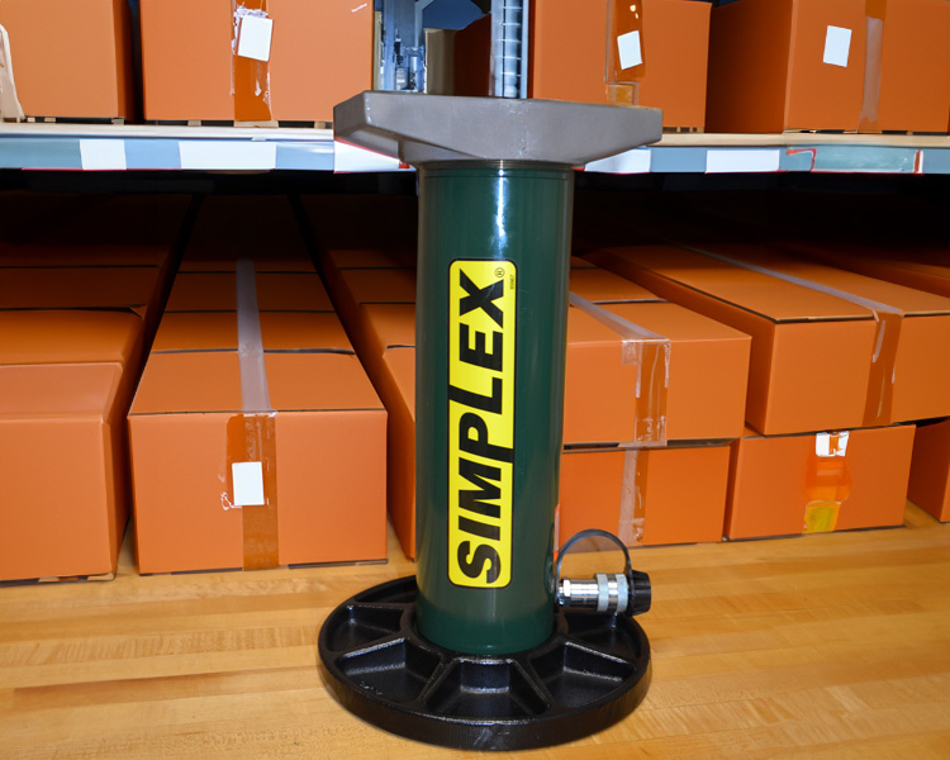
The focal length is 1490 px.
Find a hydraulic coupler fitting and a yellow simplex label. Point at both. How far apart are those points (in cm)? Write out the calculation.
Hydraulic coupler fitting: pixel (604, 584), depth ≈ 118.5 cm
Yellow simplex label: pixel (481, 422), depth ≈ 109.3 cm
Offset across the image ≈ 16.4 cm
Depth offset = 118.5 - 109.3 = 9.2 cm
Total distance = sqrt(offset across the image^2 + depth offset^2) = sqrt(16.4^2 + 9.2^2) = 18.8 cm
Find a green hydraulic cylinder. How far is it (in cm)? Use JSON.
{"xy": [490, 343], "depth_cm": 107.8}
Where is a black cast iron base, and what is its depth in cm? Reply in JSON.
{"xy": [479, 683], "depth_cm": 111.8}
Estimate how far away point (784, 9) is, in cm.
150.7
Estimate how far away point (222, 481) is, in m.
1.295
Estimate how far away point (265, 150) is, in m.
1.333
